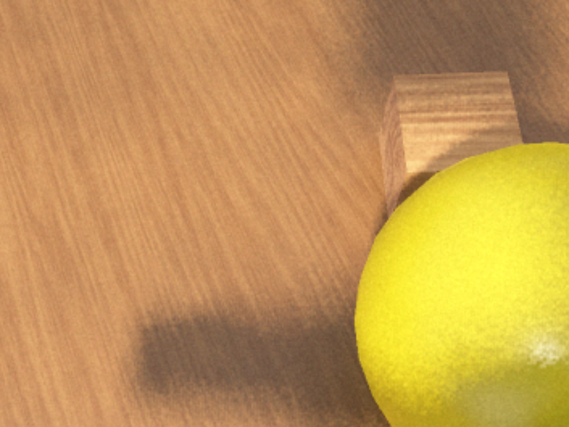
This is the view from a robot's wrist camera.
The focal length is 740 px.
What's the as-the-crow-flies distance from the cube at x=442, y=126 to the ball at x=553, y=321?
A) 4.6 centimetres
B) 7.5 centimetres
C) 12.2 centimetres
B
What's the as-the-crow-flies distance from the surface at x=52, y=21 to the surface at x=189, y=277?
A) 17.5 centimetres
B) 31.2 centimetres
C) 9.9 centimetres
C
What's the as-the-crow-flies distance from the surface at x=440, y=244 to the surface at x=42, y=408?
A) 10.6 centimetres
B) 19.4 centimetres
A
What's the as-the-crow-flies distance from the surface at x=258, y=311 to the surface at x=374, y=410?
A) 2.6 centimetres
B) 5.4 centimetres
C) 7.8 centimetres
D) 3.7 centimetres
D
